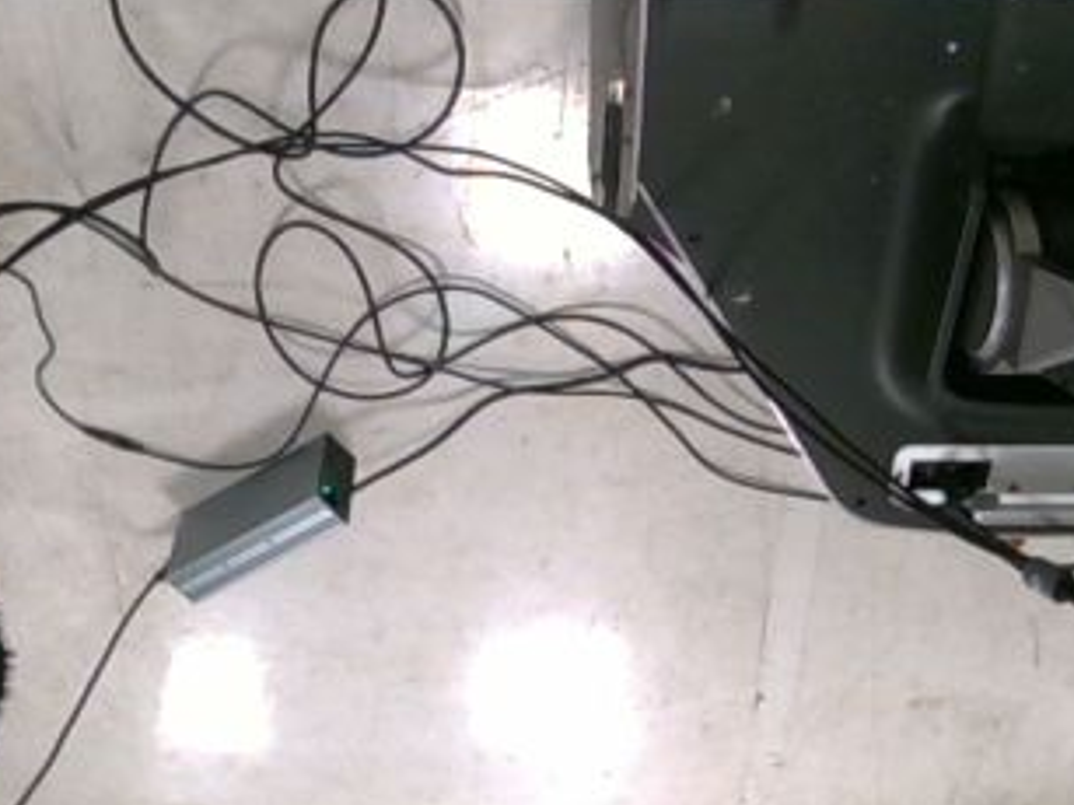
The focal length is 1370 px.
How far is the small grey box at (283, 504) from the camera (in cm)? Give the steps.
Real size ~ 22.5 cm
Opposite edges: (165, 570), (355, 465)
Apparent size = sqrt((355 - 165)**2 + (570 - 465)**2) = 217 px
Distance = focal length * real size / apparent size = 1370 * 22.5 / 217 = 142.1 cm
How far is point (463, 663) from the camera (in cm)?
163.8
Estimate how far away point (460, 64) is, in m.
1.186
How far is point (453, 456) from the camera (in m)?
1.448
